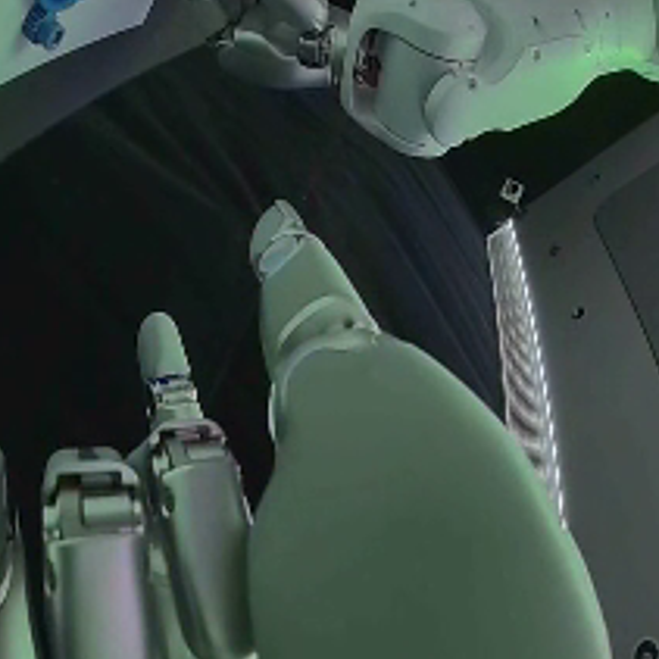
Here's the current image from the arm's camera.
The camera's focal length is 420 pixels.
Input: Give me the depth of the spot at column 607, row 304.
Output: approximately 191.1 cm
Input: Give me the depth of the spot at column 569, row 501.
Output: approximately 147.0 cm
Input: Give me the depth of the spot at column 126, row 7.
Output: approximately 30.0 cm
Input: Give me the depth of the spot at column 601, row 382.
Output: approximately 168.9 cm
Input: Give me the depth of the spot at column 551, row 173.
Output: approximately 287.5 cm
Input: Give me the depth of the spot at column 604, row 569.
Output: approximately 122.6 cm
